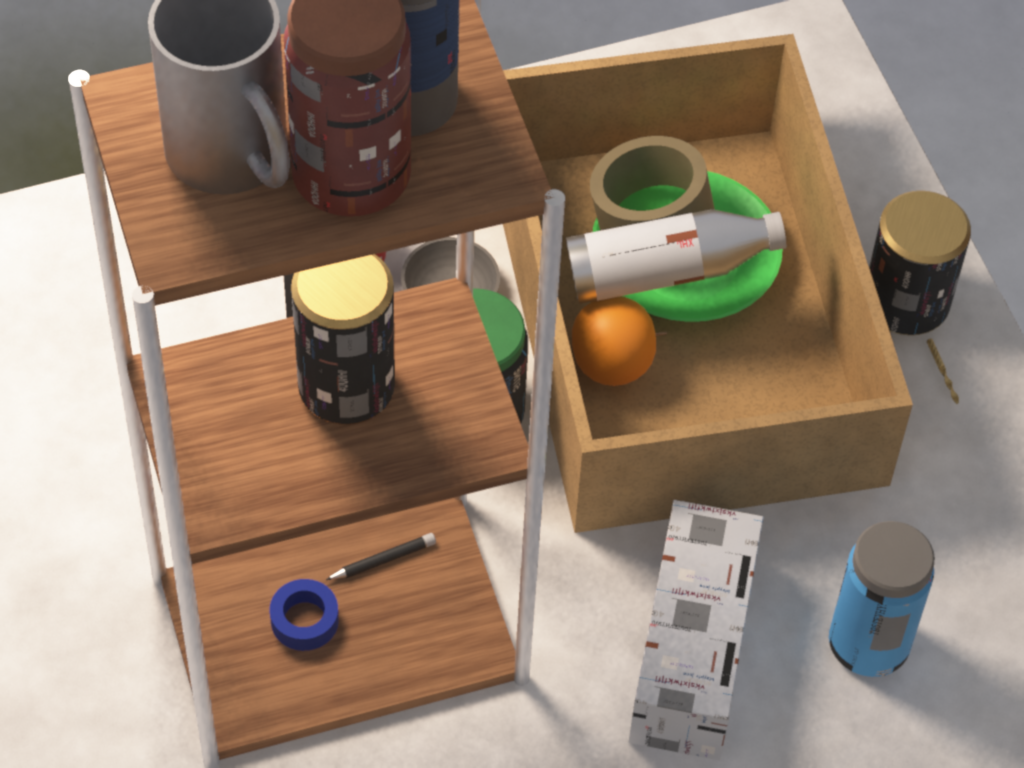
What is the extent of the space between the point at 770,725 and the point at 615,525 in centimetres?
20.8

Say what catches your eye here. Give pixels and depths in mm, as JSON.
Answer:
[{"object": "can", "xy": [919, 260], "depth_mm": 2168}, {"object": "jar", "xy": [349, 103], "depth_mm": 1463}]

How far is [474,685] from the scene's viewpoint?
2.054 metres

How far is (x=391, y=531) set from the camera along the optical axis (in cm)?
212.3

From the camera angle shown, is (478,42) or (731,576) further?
(731,576)

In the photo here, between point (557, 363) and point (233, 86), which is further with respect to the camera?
point (557, 363)

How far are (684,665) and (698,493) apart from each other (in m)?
0.176

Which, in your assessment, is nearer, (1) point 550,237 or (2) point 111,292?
(1) point 550,237

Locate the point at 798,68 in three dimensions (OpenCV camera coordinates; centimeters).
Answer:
(24.0, -26.4, 225.9)

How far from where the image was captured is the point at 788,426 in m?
2.068

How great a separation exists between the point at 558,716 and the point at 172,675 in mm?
297

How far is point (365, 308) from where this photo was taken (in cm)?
173.1

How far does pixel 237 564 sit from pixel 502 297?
29.4 cm

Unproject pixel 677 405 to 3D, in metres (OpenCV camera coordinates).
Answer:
(0.136, 0.018, 2.209)

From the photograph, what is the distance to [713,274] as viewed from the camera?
7.109 ft

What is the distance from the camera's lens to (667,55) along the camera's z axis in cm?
226.3

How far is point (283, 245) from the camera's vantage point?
1.542m

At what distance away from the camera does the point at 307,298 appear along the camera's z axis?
1.734 m
